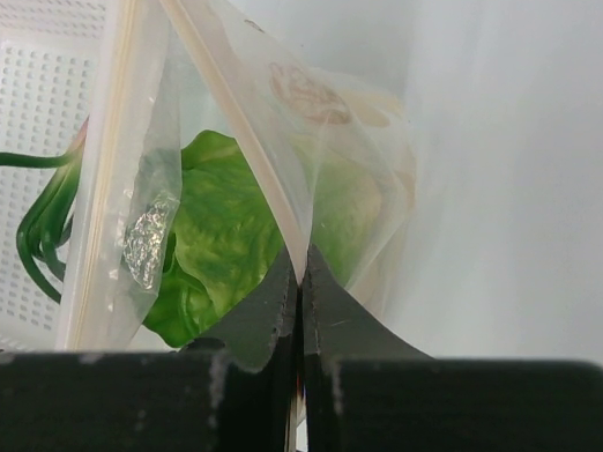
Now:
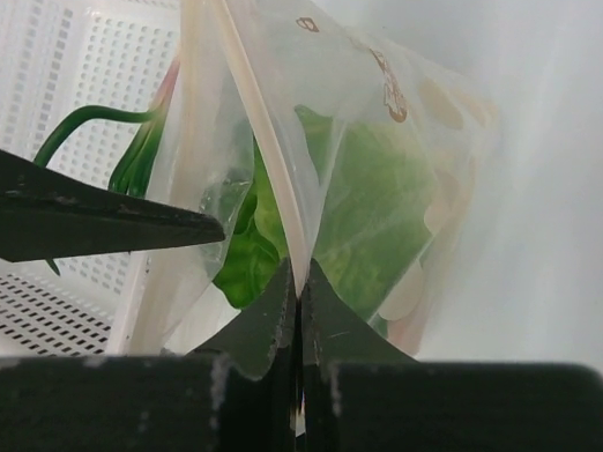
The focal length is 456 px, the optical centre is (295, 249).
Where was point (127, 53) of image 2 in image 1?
[44, 85]
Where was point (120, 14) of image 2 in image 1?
[33, 43]
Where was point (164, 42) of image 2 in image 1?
[82, 71]
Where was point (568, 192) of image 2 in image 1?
[496, 189]
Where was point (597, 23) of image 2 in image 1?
[506, 23]
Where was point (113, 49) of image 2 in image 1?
[29, 81]
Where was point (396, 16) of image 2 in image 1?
[315, 28]
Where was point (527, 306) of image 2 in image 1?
[469, 304]
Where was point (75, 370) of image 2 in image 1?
on the gripper
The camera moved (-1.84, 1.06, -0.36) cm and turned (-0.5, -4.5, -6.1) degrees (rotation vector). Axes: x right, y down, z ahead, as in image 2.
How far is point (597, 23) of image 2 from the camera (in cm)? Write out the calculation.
Same point in image 1: (506, 23)
Lens distortion: too large to triangulate
Estimated depth: about 31.7 cm
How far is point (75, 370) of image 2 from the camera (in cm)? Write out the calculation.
Same point in image 1: it moves with the camera, so can't triangulate
Estimated depth: about 3.6 cm
